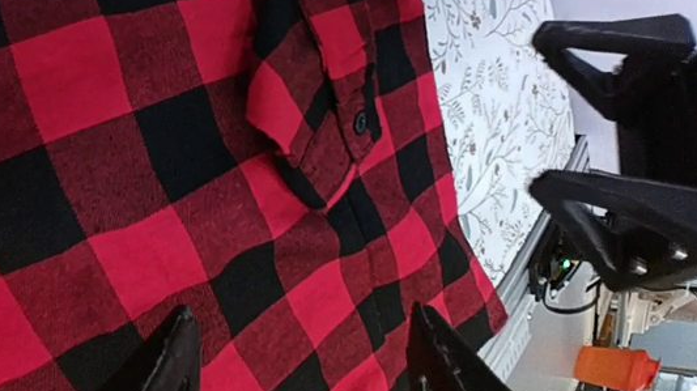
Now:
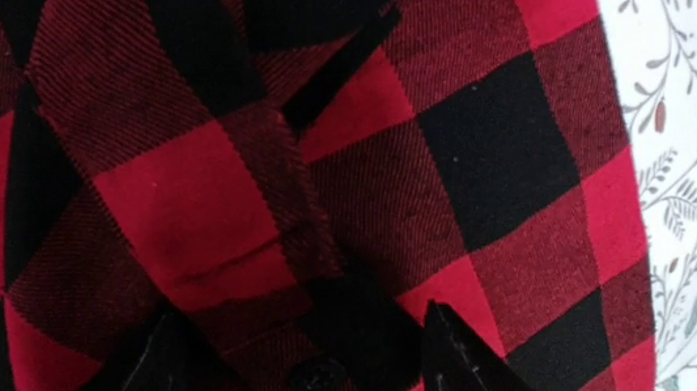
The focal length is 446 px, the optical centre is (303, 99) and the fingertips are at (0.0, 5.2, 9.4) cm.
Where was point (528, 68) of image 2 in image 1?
[398, 29]
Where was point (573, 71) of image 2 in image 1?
[413, 34]
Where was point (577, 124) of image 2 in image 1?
[414, 55]
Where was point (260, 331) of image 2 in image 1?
[352, 93]
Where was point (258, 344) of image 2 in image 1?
[351, 100]
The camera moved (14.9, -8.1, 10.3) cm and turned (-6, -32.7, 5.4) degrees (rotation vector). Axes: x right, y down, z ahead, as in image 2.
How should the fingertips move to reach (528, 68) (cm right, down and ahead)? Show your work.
Match in image 1: (398, 29)
Lens distortion: significant, but it mostly cancels in the depth
With the camera's turn undone = (398, 29) rotated by (6, 32.7, -5.4) degrees = (739, -85)
Disparity in x = 739 − 528 = 211 px
Pixels from centre = 739 − 303 = 436 px
Depth = (focal length × move right − pixels from centre × move ahead) ÷ disparity = (446 × 14.9 − 436 × 10.3) ÷ 211 = (6645.4 − 4490.8) ÷ 211 = 2154.6 ÷ 211 = 10.2 cm
Right of the camera ≈ 5.7 cm
Down from the camera ≈ -0.8 cm
From the fingertips = (right, down, depth) − fingertips = (5.7, -0.8, 10.2) − (0.0, 5.2, 9.4) = (5.7, -6.0, 0.8) cm
Between the fingers? no
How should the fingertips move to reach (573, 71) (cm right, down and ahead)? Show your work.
Match in image 1: (413, 34)
Lens distortion: too large to triangulate
Depth ≈ 10.8 cm
Right of the camera ≈ 7.5 cm
Down from the camera ≈ -0.8 cm
From the fingertips = (right, down, depth) − fingertips = (7.5, -0.8, 10.8) − (0.0, 5.2, 9.4) = (7.5, -6.0, 1.4) cm
Between the fingers? no
